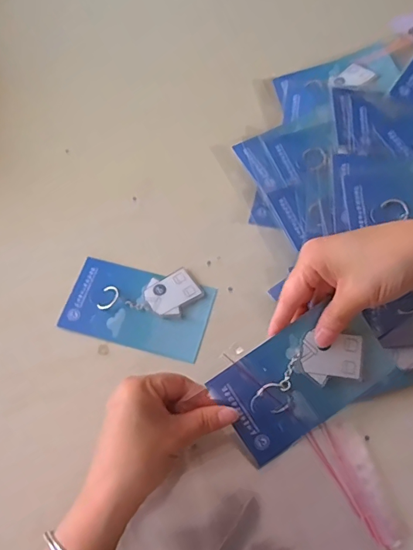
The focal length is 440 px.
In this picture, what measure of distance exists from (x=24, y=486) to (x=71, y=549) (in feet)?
0.38

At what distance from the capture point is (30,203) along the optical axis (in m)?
0.50

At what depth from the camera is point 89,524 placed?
0.26m

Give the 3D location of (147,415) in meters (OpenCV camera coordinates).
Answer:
(-0.041, 0.097, 0.295)

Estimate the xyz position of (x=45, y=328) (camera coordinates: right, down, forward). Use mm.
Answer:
(-154, 52, 415)

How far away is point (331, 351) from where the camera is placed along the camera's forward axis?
1.127 feet

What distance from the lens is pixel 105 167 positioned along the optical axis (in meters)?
0.52

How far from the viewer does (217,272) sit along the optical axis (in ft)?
1.45

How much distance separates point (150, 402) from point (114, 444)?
38 mm

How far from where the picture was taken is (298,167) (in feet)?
1.53

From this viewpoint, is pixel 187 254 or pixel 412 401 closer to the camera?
pixel 412 401

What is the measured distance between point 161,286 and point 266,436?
174 mm

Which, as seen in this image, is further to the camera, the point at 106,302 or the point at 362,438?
the point at 106,302

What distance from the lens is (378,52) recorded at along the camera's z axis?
57.1 cm

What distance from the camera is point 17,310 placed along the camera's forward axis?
1.407ft

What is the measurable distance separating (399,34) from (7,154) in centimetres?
50.5

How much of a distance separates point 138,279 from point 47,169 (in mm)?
190

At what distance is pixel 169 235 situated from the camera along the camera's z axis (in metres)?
0.47

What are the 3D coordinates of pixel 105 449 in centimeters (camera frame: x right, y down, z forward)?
(-6.8, 11.7, 28.1)

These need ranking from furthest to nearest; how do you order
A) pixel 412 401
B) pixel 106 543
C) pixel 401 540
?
1. pixel 412 401
2. pixel 401 540
3. pixel 106 543

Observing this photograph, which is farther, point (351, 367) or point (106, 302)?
point (106, 302)

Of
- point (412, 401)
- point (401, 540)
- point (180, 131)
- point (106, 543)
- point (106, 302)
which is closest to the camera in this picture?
point (106, 543)

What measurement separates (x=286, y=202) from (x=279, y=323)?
0.14 metres
